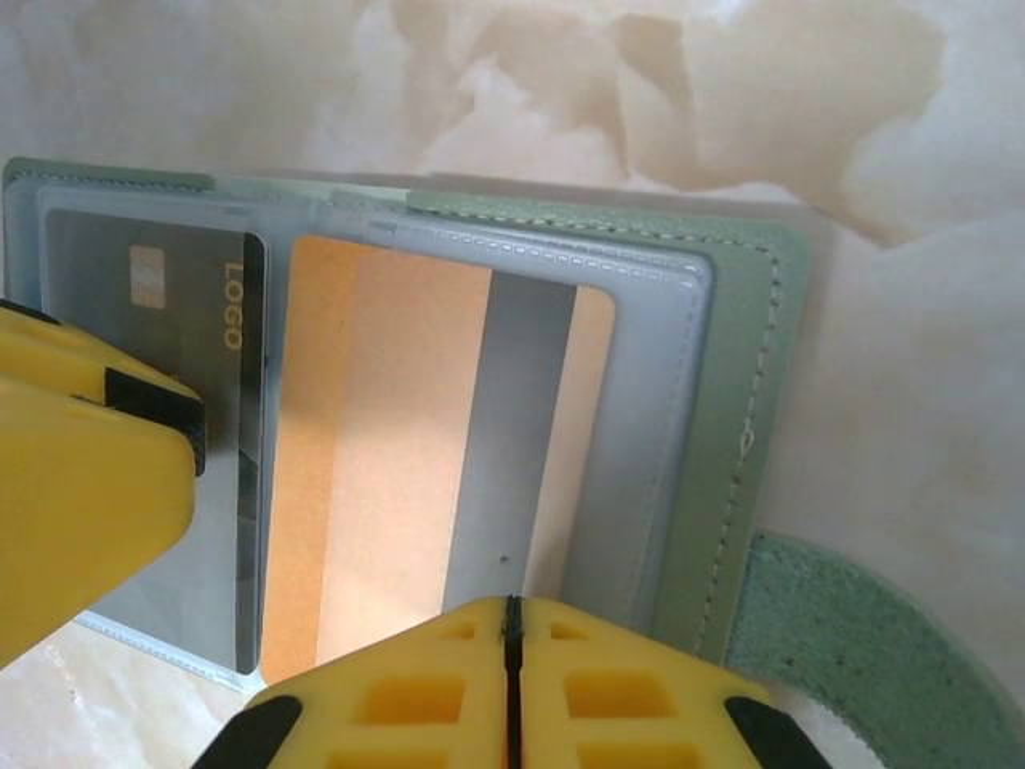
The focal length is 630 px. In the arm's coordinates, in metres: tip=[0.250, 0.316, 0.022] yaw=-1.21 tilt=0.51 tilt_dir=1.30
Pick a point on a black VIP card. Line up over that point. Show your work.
Black VIP card: pixel (168, 292)
Spot straight below the gripper: (546, 594)
Offset right in the picture ~ -0.072 m
Offset up in the picture ~ 0.051 m
Picture right, in the arm's axes = (cos(yaw), sin(yaw)) = (cos(-1.21), sin(-1.21)) = (0.353, -0.936)
Picture up, in the arm's axes = (-sin(yaw), cos(yaw)) = (0.936, 0.353)
Move = offset right * picture right + offset up * picture up = -0.072 * (0.353, -0.936) + 0.051 * (0.936, 0.353) = (0.022, 0.085) m
Goal = tip + move = (0.250, 0.316) + (0.022, 0.085) = (0.272, 0.401) m
Distance to move = sqrt(0.022**2 + 0.085**2) = 0.088 m
Lined up before moving (within 0.02 m)? 0.088 >= 0.02, so no
